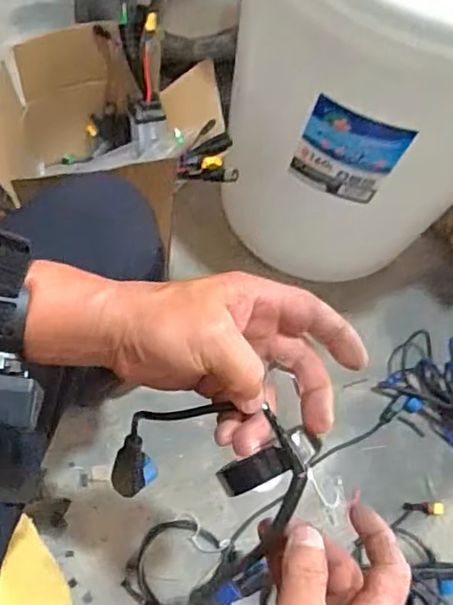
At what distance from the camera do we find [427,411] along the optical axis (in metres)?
0.939

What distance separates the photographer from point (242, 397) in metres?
0.336

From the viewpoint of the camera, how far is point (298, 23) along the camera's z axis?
64.6cm

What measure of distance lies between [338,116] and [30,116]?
1.315 ft

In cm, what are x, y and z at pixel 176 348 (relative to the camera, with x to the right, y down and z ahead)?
(-2.9, 2.7, 31.9)

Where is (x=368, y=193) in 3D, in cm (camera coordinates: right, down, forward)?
(16.7, -12.6, 79.4)

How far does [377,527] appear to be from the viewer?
0.360m

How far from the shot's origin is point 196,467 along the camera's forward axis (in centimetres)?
85.9

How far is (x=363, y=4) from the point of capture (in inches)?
22.46

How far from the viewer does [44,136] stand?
84.0cm

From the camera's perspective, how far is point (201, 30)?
1.171 meters

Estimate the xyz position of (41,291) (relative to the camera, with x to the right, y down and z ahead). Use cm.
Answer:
(-10.5, -0.5, 32.4)

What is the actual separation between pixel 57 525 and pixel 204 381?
1.792ft

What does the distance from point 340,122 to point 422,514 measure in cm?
55.6

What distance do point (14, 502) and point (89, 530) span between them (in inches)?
15.55

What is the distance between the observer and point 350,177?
0.773 m
